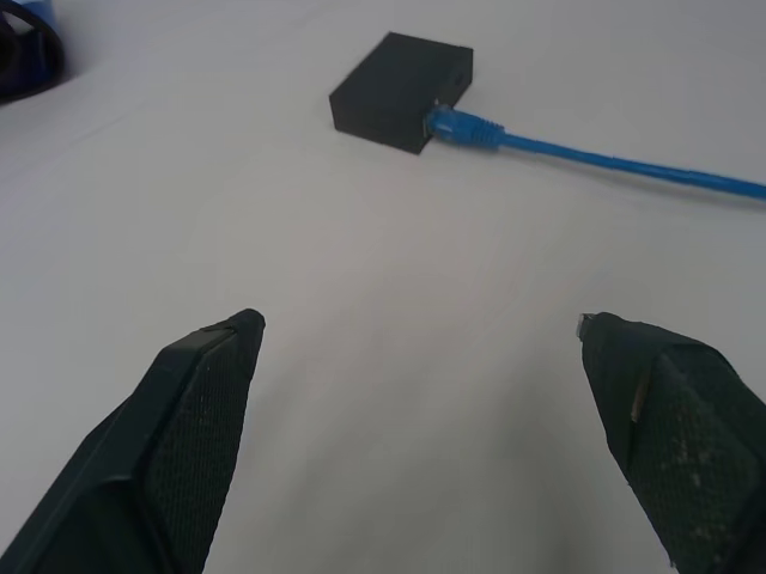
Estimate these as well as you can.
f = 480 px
the small black box breadth:
0.051 m
the small black box z distance from camera:
0.218 m
